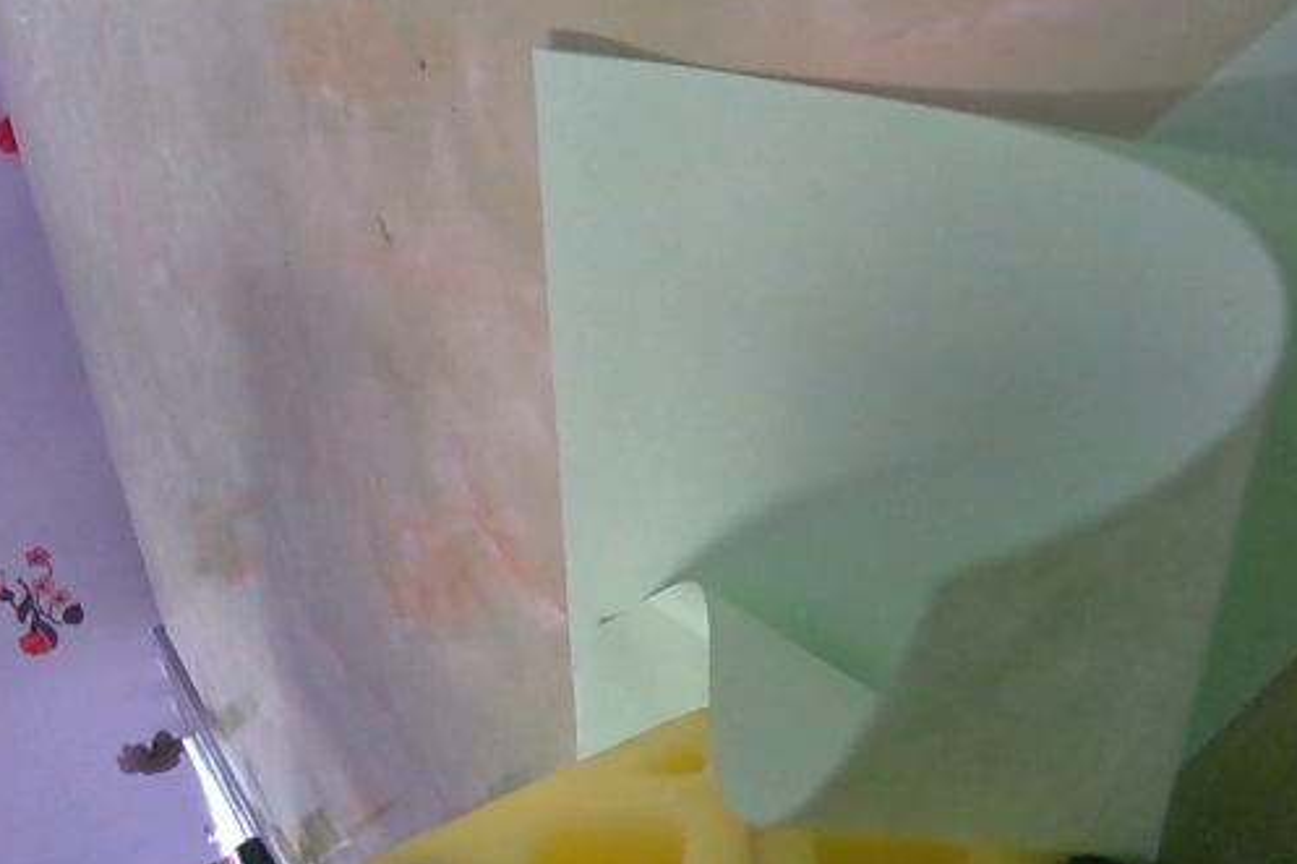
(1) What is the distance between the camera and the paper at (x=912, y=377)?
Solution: Roughly 6.9 centimetres.
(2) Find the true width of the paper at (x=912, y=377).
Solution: Roughly 4.9 centimetres.
